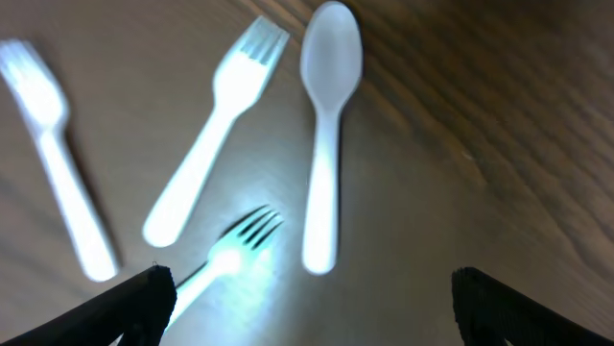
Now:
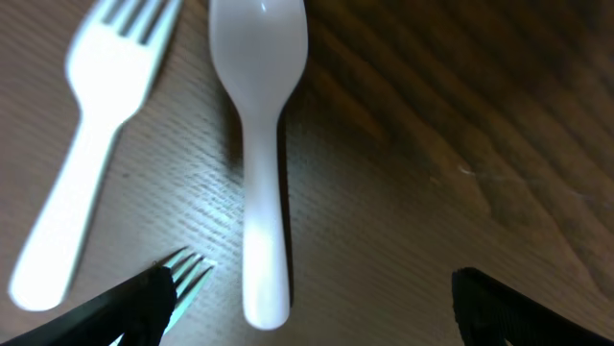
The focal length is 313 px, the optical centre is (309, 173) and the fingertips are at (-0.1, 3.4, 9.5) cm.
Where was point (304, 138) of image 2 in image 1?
[356, 129]
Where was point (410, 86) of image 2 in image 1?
[427, 95]
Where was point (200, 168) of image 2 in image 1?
[283, 147]
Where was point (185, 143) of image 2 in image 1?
[277, 131]
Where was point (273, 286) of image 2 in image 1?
[326, 239]
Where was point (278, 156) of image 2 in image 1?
[339, 140]
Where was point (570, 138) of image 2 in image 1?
[543, 135]
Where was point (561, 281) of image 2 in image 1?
[551, 251]
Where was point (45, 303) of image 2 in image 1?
[164, 242]
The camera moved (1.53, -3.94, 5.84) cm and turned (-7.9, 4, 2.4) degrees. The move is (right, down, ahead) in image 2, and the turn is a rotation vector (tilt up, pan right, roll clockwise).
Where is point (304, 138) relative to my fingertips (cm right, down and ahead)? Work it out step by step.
Same point in image 1: (356, 129)
Lens distortion: small
With the camera's turn undone = (356, 129) rotated by (7.9, -4, -2.4) degrees = (332, 83)
Parallax in y = 83 - 138 = -55 px
Pixels from centre = 83 - 173 = -90 px
Depth = (focal length * move down - pixels from centre * move ahead) / parallax = (313 * (-3.94) - (-90) * 5.84) / (-55) = (-1233.22 - (-525.6)) / (-55) = -707.62 / (-55) = 12.9 cm
Right of the camera = (x - centre x) * depth / focal length = (304 - 309) * 12.9 / 313 = -0.2 cm
Down from the camera = (y - centre y) * depth / focal length = (138 - 173) * 12.9 / 313 = -1.4 cm
From the fingertips = (right, down, depth) - fingertips = (-0.2, -1.4, 12.9) - (-0.1, 3.4, 9.5) = (-0.1, -4.8, 3.4) cm
Between the fingers? no
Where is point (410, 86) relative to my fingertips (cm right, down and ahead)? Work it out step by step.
Same point in image 1: (427, 95)
Lens distortion: small
With the camera's turn undone = (427, 95) rotated by (7.9, -4, -2.4) degrees = (403, 45)
Parallax in y = 45 - 86 = -41 px
Pixels from centre = 45 - 173 = -128 px
Depth = (focal length * move down - pixels from centre * move ahead) / parallax = (313 * (-3.94) - (-128) * 5.84) / (-41) = (-1233.22 - (-747.52)) / (-41) = -485.7 / (-41) = 11.8 cm
Right of the camera = (x - centre x) * depth / focal length = (410 - 309) * 11.8 / 313 = 3.8 cm
Down from the camera = (y - centre y) * depth / focal length = (86 - 173) * 11.8 / 313 = -3.3 cm
From the fingertips = (right, down, depth) - fingertips = (3.8, -3.3, 11.8) - (-0.1, 3.4, 9.5) = (3.9, -6.7, 2.3) cm
Between the fingers? no
